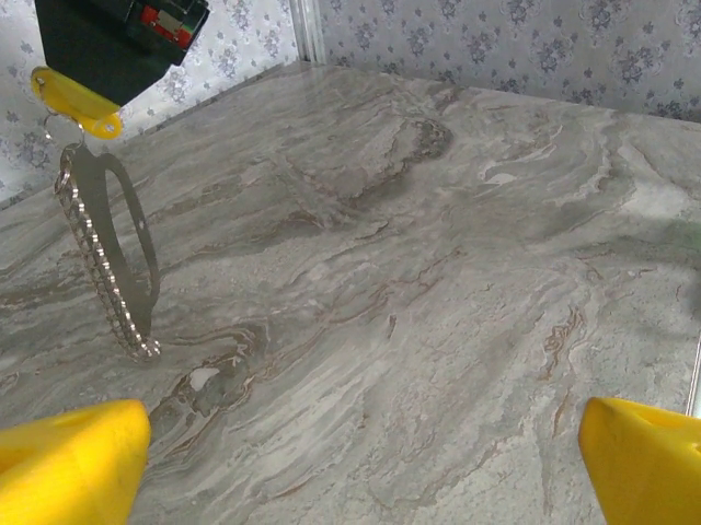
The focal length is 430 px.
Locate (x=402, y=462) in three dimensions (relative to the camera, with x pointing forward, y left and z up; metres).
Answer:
(0.262, -0.029, -0.122)

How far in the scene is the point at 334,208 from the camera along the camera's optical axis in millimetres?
461

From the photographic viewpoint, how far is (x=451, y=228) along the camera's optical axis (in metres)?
0.420

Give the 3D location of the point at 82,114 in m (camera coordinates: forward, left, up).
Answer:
(0.245, 0.157, 0.086)

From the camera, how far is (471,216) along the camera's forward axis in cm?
43.0

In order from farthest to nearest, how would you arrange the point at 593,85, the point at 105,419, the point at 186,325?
the point at 593,85
the point at 186,325
the point at 105,419

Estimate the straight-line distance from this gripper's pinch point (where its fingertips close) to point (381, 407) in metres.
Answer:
0.207

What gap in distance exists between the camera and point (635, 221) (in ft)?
1.319

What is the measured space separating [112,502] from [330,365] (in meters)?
0.239

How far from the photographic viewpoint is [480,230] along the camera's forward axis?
41.3 cm

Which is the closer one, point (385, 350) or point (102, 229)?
point (102, 229)

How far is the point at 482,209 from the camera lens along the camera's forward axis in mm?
438

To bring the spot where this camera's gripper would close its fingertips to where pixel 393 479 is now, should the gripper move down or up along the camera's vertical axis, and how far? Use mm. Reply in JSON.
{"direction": "down", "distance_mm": 94}

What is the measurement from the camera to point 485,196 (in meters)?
0.453

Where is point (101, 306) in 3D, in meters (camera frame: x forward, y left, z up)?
(0.384, 0.229, -0.039)

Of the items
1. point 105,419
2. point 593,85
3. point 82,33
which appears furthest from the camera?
point 593,85

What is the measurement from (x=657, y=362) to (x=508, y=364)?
101 mm

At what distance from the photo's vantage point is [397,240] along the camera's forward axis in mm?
415

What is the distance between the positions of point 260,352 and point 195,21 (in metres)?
0.226

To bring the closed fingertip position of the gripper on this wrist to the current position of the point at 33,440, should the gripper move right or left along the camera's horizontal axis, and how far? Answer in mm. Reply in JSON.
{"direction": "left", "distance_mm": 57}

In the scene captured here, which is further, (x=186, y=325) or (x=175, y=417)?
(x=186, y=325)

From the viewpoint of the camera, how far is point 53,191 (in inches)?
21.49

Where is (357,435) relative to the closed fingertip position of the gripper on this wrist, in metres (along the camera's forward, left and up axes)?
(0.184, 0.000, -0.077)

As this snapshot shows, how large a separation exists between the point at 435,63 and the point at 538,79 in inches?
7.24

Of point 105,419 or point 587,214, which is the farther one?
point 587,214

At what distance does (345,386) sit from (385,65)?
710 mm

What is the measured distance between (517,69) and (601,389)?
579 mm
